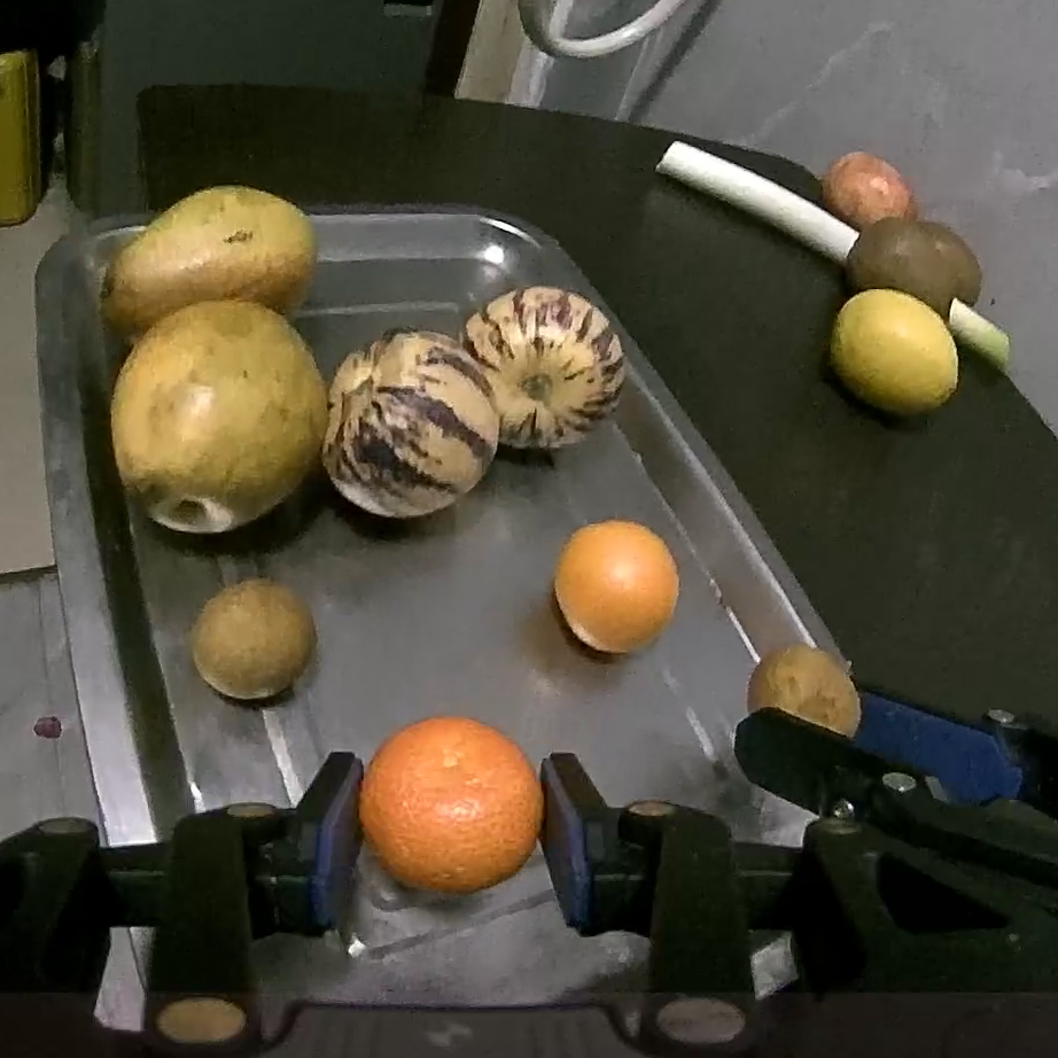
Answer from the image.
Which sits closer to the camera, the metal tray or the mandarin, in this frame? mandarin
Planning a pinch grasp: is the loose orange narrower than the 8 cm finger gap? Yes
For this image, determine the depth of the small brown fruit. [cm] Roughly is fine. 18
Can the hand, opened 7 cm, get around the small brown fruit? Yes
Please compute the straight-line distance between the metal tray at column 77, row 507 and the small brown fruit at column 255, row 639. [cm] Roughly is fine. 6
Estimate how far from the lens the loose orange is. [cm] Roughly is fine. 21
